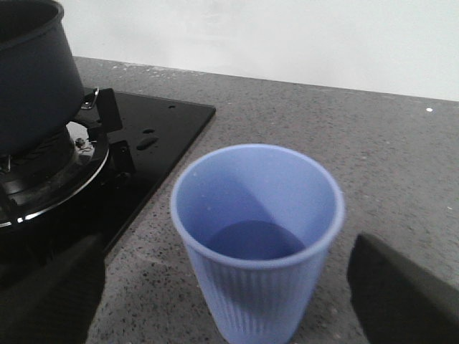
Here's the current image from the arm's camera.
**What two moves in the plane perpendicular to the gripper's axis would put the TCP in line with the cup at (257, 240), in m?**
0.016 m right, 0.054 m down

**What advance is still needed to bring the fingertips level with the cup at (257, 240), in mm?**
95 mm

